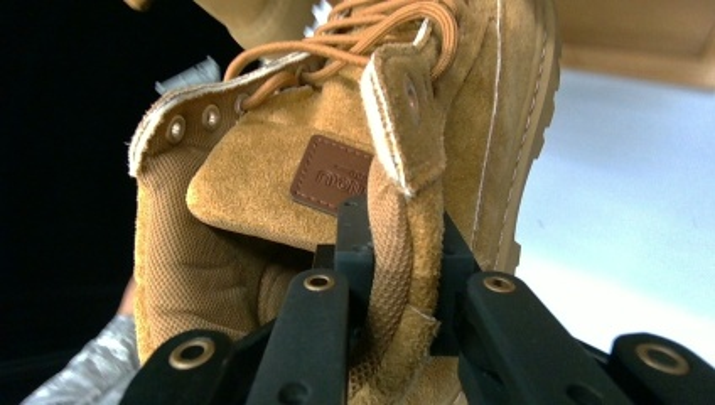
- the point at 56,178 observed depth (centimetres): 84.9
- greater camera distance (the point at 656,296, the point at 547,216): point at 547,216
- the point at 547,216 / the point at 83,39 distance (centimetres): 100.5
